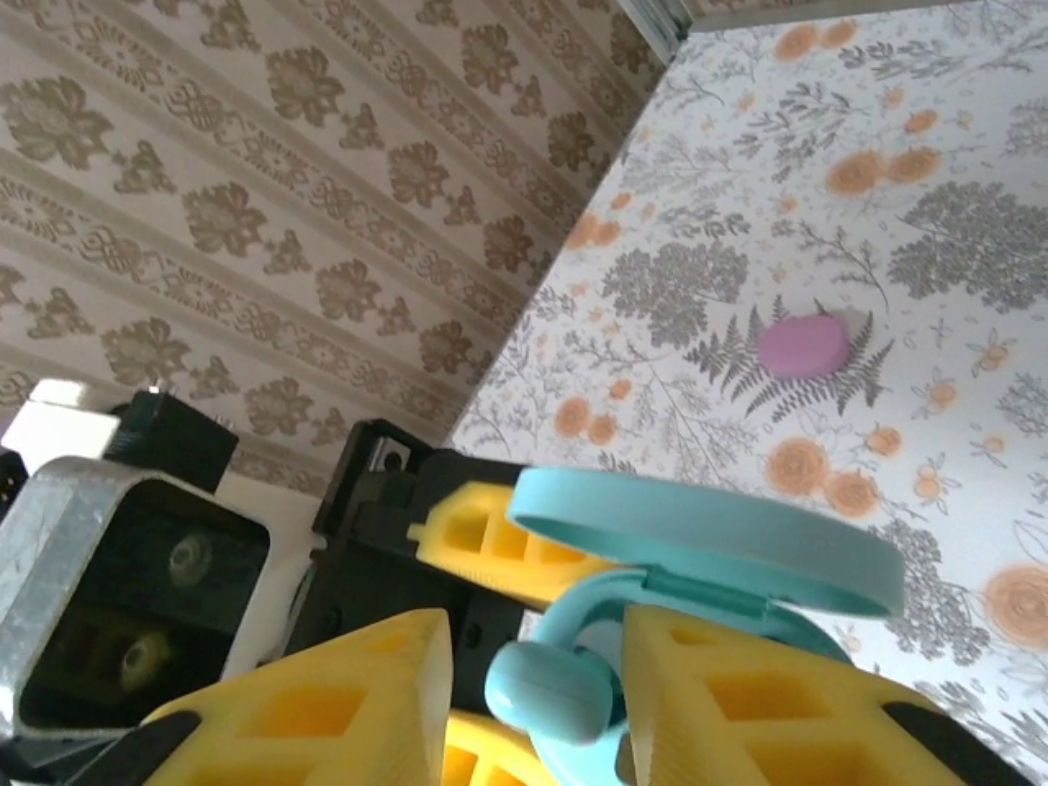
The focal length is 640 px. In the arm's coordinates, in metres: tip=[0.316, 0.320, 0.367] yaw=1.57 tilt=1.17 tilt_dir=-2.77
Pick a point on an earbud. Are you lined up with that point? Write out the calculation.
Earbud: pixel (547, 691)
Where the gripper would land if it went straight down: (613, 656)
Error right in the image ~ -0.009 m
Error up in the image ~ -0.005 m
Image right, in the arm's axes = (cos(yaw), sin(yaw)) = (cos(1.57), sin(1.57)) = (0.001, 1.000)
Image up, in the arm's axes = (-sin(yaw), cos(yaw)) = (-1.000, 0.001)
Move = error right * image right + error up * image up = -0.009 * (0.001, 1.000) + (-0.005) * (-1.000, 0.001) = (0.005, -0.009) m
Goal = tip + move = (0.316, 0.320) + (0.005, -0.009) = (0.321, 0.311) m
Length of the move = sqrt(0.005**2 + (-0.009)**2) = 0.010 m
Lined up (within 0.02 m)? 0.010 < 0.02, so yes
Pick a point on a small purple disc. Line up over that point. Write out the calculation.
Small purple disc: pixel (803, 347)
Where the gripper would land if it went straight down: (613, 656)
Error right in the image ~ -0.021 m (as if seen from straight overhead; perspective puts the point's pixel right of the landing spot)
Error up in the image ~ 0.247 m
Image right, in the arm's axes = (cos(yaw), sin(yaw)) = (cos(1.57), sin(1.57)) = (0.001, 1.000)
Image up, in the arm's axes = (-sin(yaw), cos(yaw)) = (-1.000, 0.001)
Move = error right * image right + error up * image up = -0.021 * (0.001, 1.000) + 0.247 * (-1.000, 0.001) = (-0.247, -0.021) m
Goal = tip + move = (0.316, 0.320) + (-0.247, -0.021) = (0.069, 0.299) m
Length of the move = sqrt((-0.247)**2 + (-0.021)**2) = 0.248 m
Lined up to begin with (within 0.02 m)? 0.248 >= 0.02, so no
